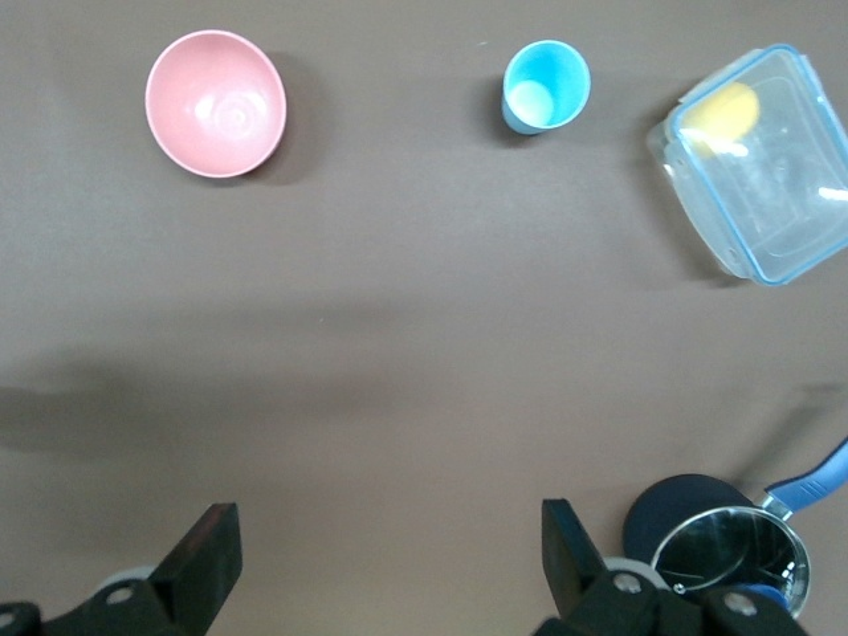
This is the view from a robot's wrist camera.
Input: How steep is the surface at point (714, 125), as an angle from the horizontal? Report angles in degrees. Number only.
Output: 10
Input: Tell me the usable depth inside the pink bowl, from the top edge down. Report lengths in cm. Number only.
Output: 3.7
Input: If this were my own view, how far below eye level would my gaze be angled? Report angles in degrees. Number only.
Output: 81
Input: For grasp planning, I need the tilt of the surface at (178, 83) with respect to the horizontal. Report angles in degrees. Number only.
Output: 47
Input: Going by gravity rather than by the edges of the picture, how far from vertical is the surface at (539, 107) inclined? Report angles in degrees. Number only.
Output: 85
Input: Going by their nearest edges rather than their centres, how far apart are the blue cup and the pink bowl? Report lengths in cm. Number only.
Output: 20.6
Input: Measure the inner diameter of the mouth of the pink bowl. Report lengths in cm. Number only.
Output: 12.1
